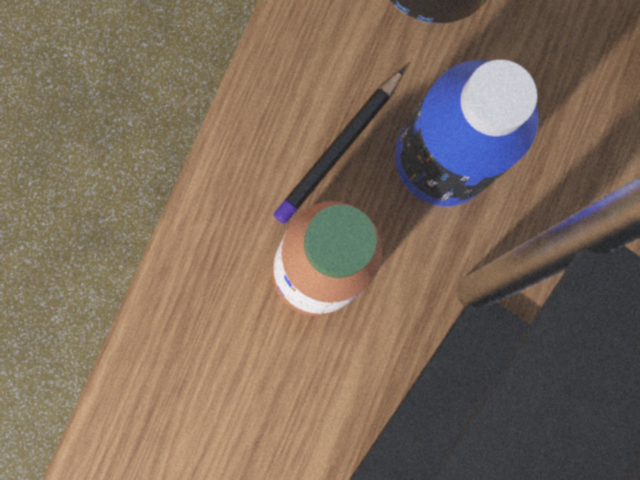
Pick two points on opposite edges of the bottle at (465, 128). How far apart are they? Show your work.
Physical size ≈ 5.0 cm
Edges: (431, 88), (503, 172)
Apparent size = sqrt((503 - 431)^2 + (172 - 88)^2) = 111 px
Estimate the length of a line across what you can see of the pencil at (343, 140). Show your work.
Physical size ≈ 10.4 cm
Edges: (278, 219), (404, 68)
Apparent size = sqrt((404 - 278)^2 + (219 - 68)^2) = 197 px
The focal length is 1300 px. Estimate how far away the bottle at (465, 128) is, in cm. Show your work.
Depth = focal length * physical size / apparent size = 1300 * 5.0 / 111 = 58.6 cm
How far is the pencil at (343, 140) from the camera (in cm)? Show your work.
Depth = focal length * physical size / apparent size = 1300 * 10.4 / 197 = 68.6 cm
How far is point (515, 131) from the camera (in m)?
0.564
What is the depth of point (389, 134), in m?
0.668
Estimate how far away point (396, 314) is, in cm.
65.4
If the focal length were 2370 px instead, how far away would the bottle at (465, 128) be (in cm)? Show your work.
Depth = focal length * physical size / apparent size = 2370 * 5.0 / 111 = 106.8 cm
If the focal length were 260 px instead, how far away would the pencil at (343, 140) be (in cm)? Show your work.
Depth = focal length * physical size / apparent size = 260 * 10.4 / 197 = 13.7 cm
